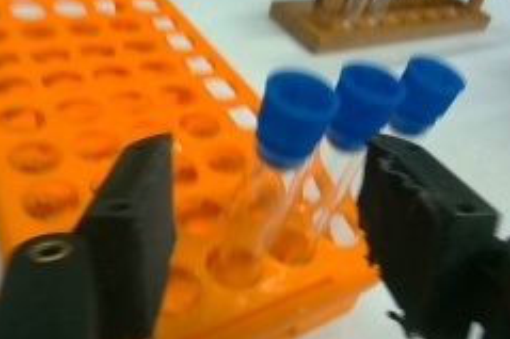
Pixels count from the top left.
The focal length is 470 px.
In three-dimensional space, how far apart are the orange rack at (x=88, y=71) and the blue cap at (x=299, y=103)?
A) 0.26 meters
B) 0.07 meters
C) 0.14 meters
C) 0.14 meters
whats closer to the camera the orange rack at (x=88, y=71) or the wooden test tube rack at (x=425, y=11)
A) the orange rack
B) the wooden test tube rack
A) the orange rack
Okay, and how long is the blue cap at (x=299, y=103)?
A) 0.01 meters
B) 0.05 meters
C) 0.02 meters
C) 0.02 meters
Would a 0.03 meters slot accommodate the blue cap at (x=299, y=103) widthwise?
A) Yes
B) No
A) Yes
